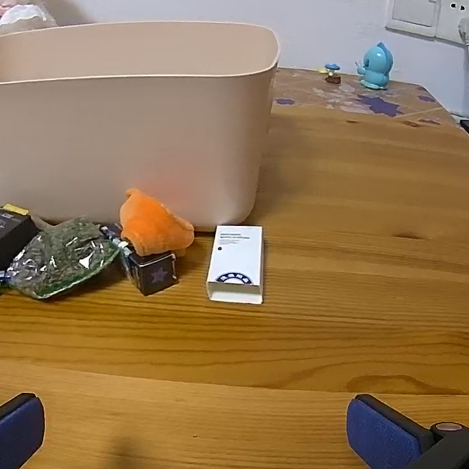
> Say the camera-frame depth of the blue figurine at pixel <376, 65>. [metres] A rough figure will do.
0.61 metres
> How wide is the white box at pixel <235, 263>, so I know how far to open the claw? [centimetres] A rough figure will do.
3 centimetres
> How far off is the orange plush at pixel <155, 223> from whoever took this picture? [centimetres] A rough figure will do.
27 centimetres
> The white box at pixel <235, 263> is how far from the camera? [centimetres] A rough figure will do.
29 centimetres
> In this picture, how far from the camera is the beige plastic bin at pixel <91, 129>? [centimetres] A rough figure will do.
28 centimetres
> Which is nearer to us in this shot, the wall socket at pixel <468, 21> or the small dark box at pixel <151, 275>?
the small dark box
